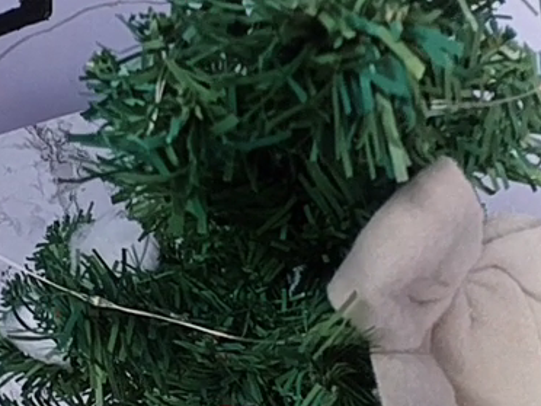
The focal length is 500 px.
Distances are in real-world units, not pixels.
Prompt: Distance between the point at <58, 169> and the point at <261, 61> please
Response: The distance is about 57.3 cm.

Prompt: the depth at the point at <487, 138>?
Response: The point at <487, 138> sits about 11.8 cm away.

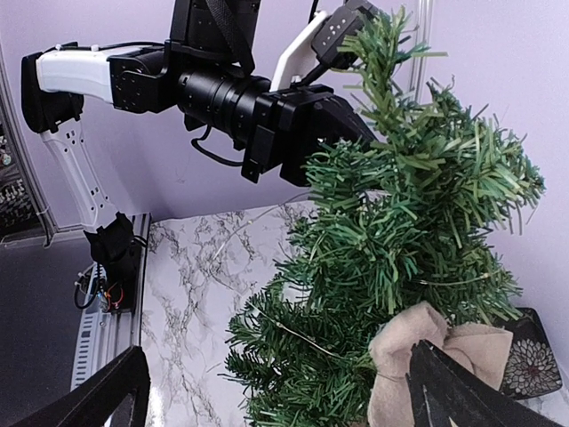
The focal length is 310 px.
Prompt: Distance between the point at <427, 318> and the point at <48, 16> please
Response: The distance is about 77.9 cm.

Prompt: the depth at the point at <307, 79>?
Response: The point at <307, 79> sits about 20.8 cm away.

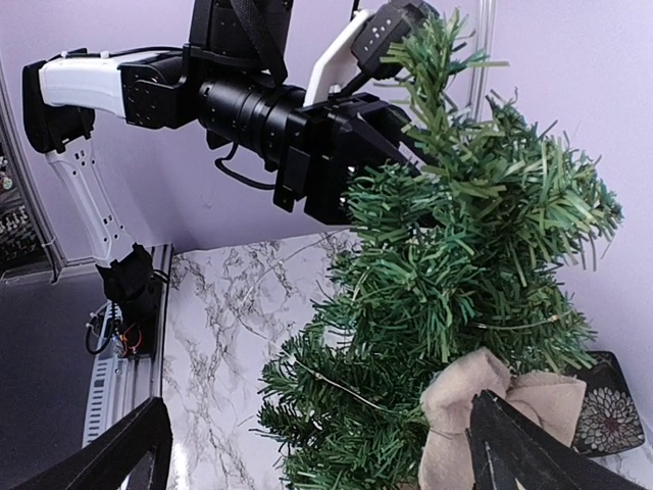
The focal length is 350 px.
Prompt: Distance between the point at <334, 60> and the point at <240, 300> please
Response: The distance is about 51.3 cm.

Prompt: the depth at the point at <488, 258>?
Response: The point at <488, 258> sits about 12.2 cm away.

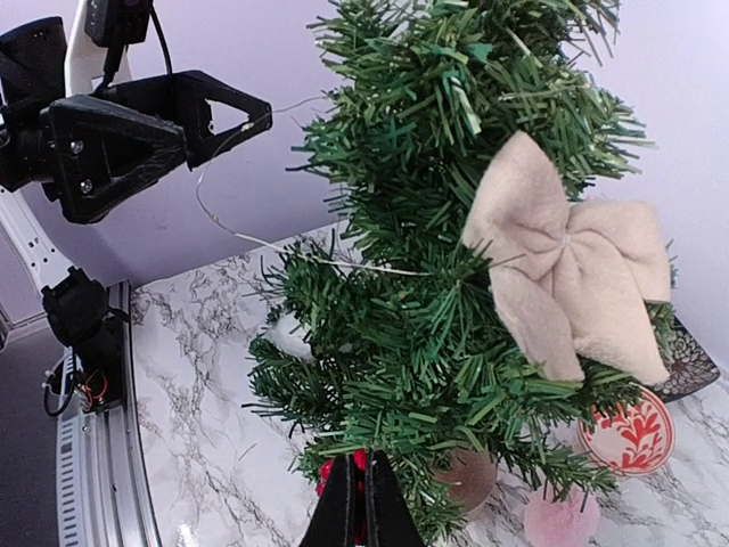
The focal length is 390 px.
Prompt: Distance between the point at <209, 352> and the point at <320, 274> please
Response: The distance is about 42.2 cm.

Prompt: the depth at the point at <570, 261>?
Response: The point at <570, 261> sits about 13.1 cm away.

